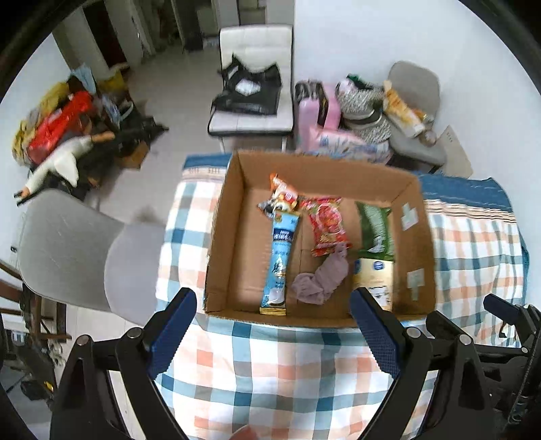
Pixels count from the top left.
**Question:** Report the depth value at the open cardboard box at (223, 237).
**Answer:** 0.308 m

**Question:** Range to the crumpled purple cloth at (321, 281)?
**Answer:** 0.312 m

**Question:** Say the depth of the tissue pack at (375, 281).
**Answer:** 0.296 m

